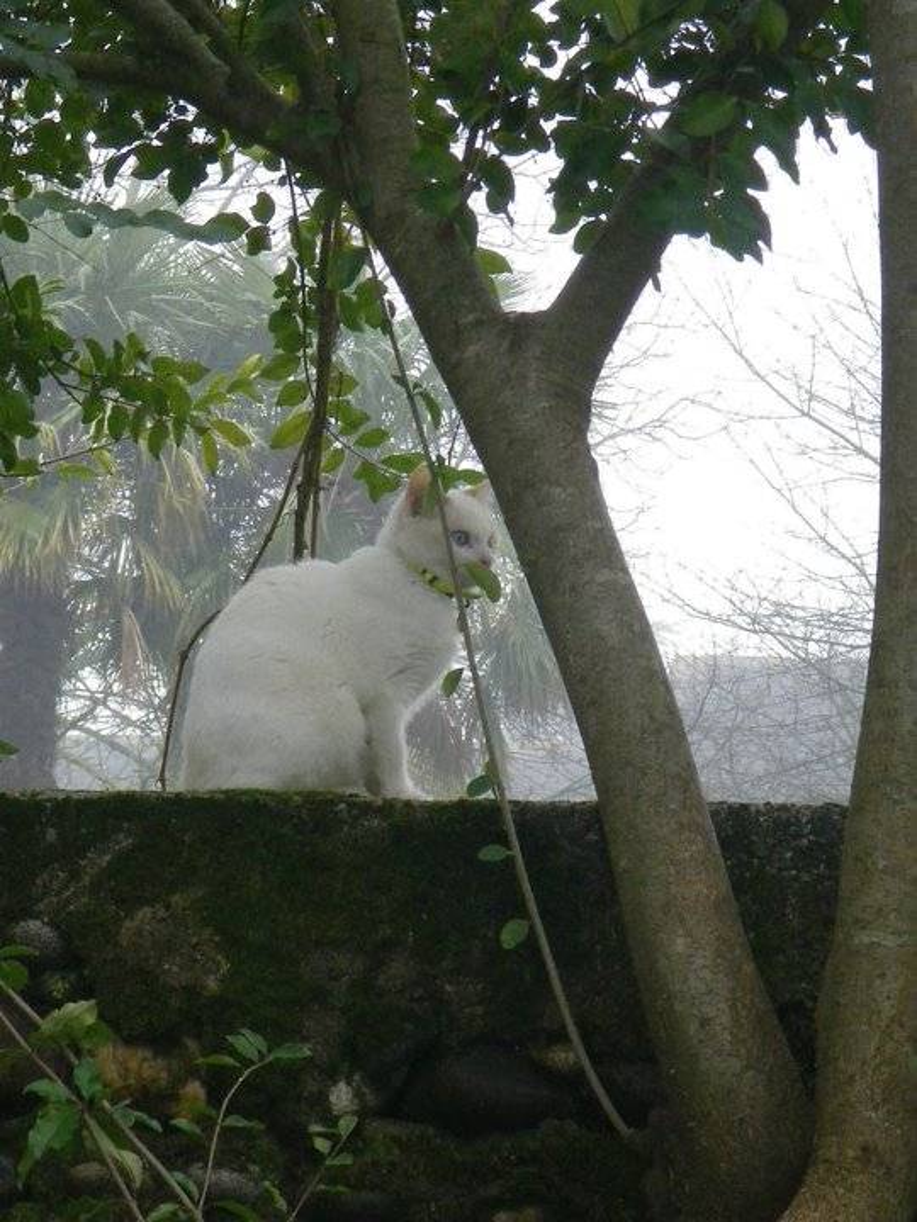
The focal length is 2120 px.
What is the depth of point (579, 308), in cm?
210.5
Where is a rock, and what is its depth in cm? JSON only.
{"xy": [484, 1092], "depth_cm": 205.1}
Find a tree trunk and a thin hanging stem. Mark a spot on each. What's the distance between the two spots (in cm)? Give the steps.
Tree trunk: at (642, 788), depth ≈ 191.9 cm
Thin hanging stem: at (493, 747), depth ≈ 200.8 cm
Offset across the image ≈ 13.7 cm
Depth offset = 200.8 - 191.9 = 8.9 cm
Distance = sqrt(offset across the image^2 + depth offset^2) = sqrt(13.7^2 + 8.9^2) = 16.3 cm
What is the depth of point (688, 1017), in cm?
185.3
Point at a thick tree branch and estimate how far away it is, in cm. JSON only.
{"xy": [610, 277], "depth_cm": 211.1}
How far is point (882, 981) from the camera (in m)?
1.808
